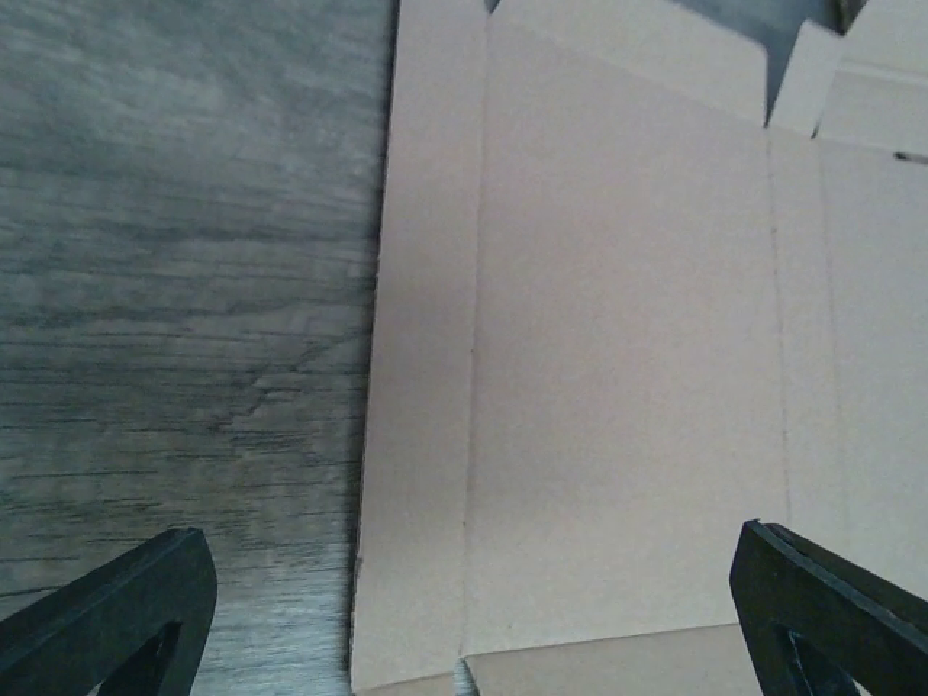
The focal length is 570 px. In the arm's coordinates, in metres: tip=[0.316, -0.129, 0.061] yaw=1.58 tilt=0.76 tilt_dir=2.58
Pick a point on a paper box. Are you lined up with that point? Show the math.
Paper box: at (653, 326)
Spot straight below the gripper: (376, 527)
Error right in the image ≈ 0.096 m
Error up in the image ≈ 0.061 m
Image right, in the arm's axes = (cos(yaw), sin(yaw)) = (cos(1.58), sin(1.58)) = (-0.009, 1.000)
Image up, in the arm's axes = (-sin(yaw), cos(yaw)) = (-1.000, -0.009)
Move = error right · image right + error up · image up = 0.096 · (-0.009, 1.000) + 0.061 · (-1.000, -0.009) = (-0.062, 0.095) m
Target = tip + move = (0.316, -0.129) + (-0.062, 0.095) = (0.254, -0.034) m
Length of the move = √((-0.062)² + 0.095²) = 0.113 m
Lined up (within 0.02 m)? 0.113 ≥ 0.02, so no
